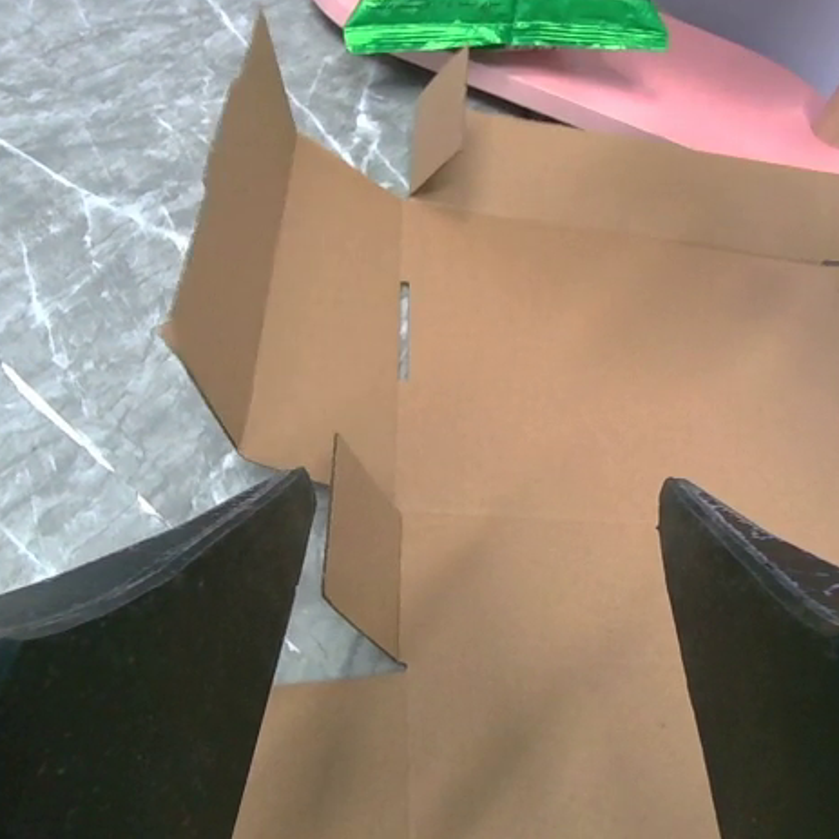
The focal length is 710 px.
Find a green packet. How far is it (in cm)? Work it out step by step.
Location: (414, 9)
Edge pixels: (354, 11), (656, 11)
Size in pixels = 656 - 354 = 302 px
Real size ≈ 17.1 cm
Distance = focal length × real size / size in pixels = 710 × 17.1 / 302 = 40.2 cm
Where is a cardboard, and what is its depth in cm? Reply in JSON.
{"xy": [640, 312], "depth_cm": 37.0}
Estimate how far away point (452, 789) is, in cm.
21.9
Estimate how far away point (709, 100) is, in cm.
47.1
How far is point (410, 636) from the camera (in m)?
0.24
